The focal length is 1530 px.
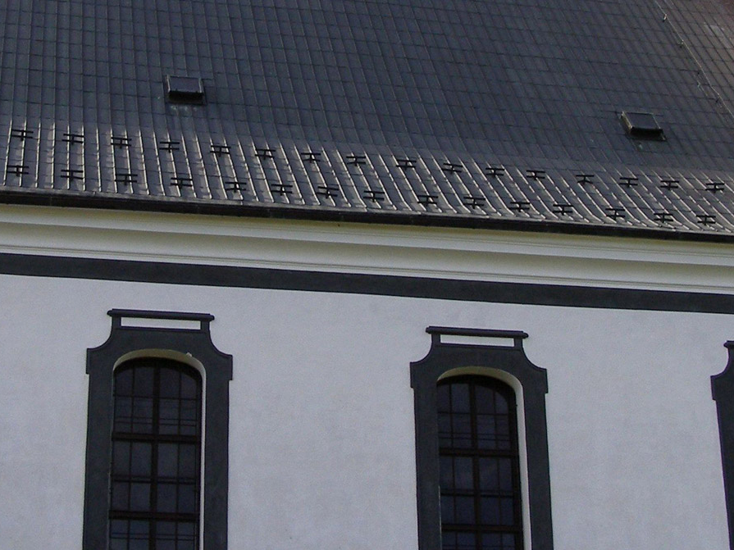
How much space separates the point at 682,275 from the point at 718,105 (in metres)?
4.11

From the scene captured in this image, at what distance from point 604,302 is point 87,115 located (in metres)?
5.89

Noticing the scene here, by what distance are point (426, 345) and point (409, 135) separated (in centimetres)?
319

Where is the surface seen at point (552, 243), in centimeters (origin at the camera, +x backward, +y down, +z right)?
(-1574, -32, 190)

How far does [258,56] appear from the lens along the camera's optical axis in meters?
18.5

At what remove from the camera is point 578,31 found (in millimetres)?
20507

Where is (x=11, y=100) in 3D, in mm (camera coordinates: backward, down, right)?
(-16549, -1896, -3868)

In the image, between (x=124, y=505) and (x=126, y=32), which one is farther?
(x=126, y=32)

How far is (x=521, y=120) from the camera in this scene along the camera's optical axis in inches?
716

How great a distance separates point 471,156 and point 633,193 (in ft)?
6.10

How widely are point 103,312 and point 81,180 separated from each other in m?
1.37

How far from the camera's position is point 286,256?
49.8 feet

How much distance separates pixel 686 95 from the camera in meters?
19.5

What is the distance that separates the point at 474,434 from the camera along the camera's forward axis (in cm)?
1534

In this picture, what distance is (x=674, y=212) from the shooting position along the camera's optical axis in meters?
16.6

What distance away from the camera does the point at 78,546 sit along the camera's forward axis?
13.8 meters

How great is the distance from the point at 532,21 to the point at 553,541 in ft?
27.0

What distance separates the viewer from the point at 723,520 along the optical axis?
50.2 feet

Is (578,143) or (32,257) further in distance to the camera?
(578,143)

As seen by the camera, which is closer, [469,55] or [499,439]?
[499,439]

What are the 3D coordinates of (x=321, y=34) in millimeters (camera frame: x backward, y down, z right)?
(-19215, -3038, -571)
